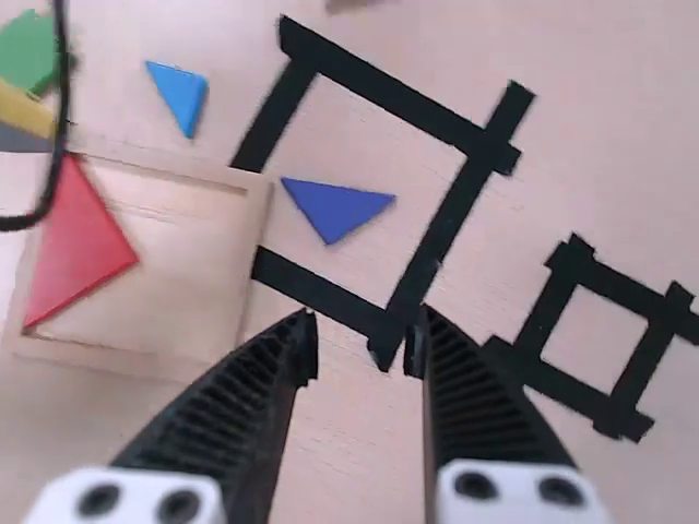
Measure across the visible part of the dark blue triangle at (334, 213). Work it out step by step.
Physical span ≈ 3.4 cm
Opposite edges: (329, 246), (339, 186)
Span in the image = √((339 - 329)² + (246 - 186)²) = 61 px
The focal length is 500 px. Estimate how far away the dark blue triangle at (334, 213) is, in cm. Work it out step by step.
Distance = focal length × physical span / span in the image = 500 × 3.4 / 61 = 27.9 cm
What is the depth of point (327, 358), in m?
0.29
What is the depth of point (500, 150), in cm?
29.5
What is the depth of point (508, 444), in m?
0.08
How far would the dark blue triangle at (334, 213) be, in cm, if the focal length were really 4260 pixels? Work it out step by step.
Distance = focal length × physical span / span in the image = 4260 × 3.4 / 61 = 237.4 cm
